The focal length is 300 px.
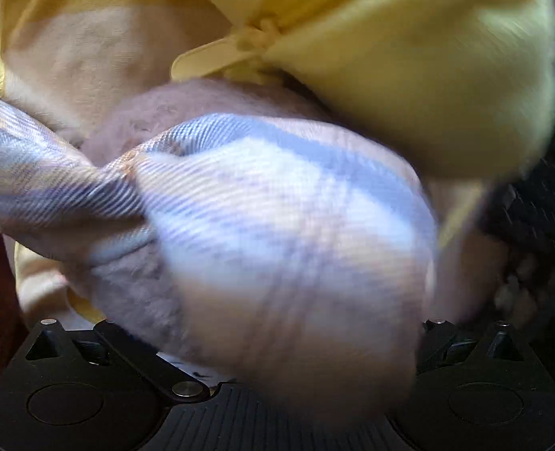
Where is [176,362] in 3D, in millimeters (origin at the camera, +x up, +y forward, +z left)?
(-36, 69, 26)

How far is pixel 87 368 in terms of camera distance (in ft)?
0.194

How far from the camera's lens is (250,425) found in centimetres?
5.0

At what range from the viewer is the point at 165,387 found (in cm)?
6.1

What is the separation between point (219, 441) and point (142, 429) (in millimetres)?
16

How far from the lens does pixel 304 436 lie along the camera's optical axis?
47 mm

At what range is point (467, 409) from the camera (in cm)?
4.7

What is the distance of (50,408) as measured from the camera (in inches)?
1.67

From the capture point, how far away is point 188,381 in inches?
2.49

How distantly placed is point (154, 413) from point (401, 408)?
0.053 metres

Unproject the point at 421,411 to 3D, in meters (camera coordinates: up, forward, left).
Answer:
(-0.040, 0.050, -0.031)

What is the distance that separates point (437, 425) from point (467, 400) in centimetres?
1.1

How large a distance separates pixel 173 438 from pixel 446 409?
57mm

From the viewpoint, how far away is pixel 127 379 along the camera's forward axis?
0.194ft

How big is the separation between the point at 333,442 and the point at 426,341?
4.8 cm

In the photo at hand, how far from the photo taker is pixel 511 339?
0.065 metres

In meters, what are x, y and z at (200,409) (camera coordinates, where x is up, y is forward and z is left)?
(-0.039, 0.054, 0.016)

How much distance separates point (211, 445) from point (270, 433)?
0.037 feet
